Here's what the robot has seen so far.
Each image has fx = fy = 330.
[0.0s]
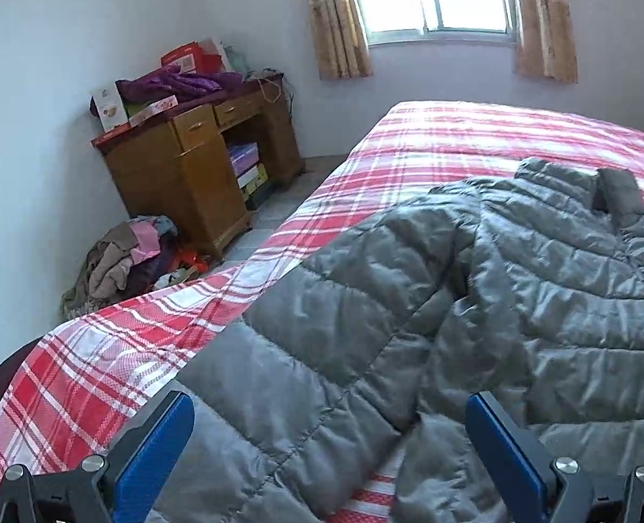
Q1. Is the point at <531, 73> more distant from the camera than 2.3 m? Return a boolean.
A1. False

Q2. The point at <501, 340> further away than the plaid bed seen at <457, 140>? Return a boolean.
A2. False

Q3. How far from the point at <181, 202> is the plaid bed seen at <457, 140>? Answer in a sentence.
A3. The vector from the plaid bed seen at <457, 140> to the point at <181, 202> has a length of 1.21 m.

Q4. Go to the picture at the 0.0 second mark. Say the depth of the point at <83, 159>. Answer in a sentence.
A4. The distance from the camera to the point at <83, 159> is 1.27 m.

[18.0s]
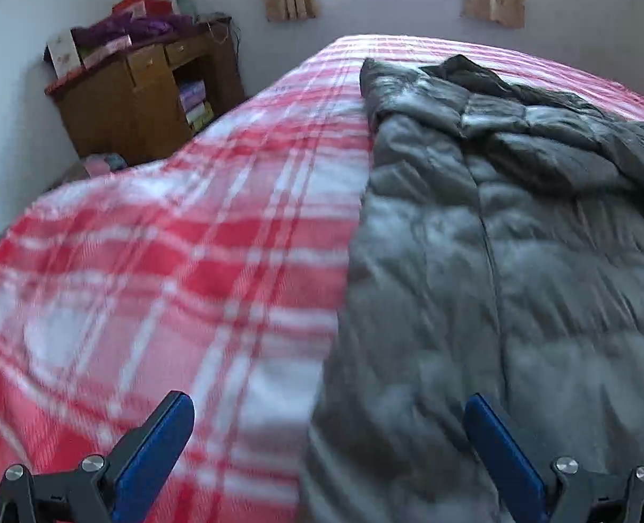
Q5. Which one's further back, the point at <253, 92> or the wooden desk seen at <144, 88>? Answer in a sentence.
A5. In terms of distance to the camera, between the point at <253, 92> and the wooden desk seen at <144, 88> the larger belongs to the point at <253, 92>.

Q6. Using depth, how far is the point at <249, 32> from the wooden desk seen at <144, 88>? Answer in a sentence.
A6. The distance from the point at <249, 32> to the wooden desk seen at <144, 88> is 1.07 m.

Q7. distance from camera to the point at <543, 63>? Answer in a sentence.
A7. The camera is separated from the point at <543, 63> by 0.84 m.

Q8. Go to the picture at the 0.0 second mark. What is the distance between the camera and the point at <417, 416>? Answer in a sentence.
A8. The depth of the point at <417, 416> is 0.18 m.

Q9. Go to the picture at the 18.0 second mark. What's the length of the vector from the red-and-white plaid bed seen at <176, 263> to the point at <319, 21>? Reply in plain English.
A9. Straight-line distance, the red-and-white plaid bed seen at <176, 263> to the point at <319, 21>: 2.21 m.

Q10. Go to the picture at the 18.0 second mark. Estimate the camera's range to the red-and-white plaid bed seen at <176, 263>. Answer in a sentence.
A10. From the lens, the red-and-white plaid bed seen at <176, 263> is about 0.19 m away.

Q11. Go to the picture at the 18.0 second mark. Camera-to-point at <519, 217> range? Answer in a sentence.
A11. In camera coordinates, the point at <519, 217> has a depth of 0.17 m.

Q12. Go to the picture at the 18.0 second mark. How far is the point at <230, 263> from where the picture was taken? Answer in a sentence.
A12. The camera sees the point at <230, 263> at a depth of 0.19 m.

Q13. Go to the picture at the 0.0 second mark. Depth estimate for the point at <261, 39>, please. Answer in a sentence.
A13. By my estimate, the point at <261, 39> is 1.86 m from the camera.

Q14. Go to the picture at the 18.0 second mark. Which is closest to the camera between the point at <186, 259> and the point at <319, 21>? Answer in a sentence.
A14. Between the point at <186, 259> and the point at <319, 21>, the one closer to the camera is the point at <186, 259>.

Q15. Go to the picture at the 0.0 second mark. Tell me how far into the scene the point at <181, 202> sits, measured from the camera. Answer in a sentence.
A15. The camera's distance to the point at <181, 202> comes out to 1.41 m.

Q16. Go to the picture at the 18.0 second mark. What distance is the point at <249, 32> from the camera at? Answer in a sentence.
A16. The camera sees the point at <249, 32> at a depth of 1.82 m.

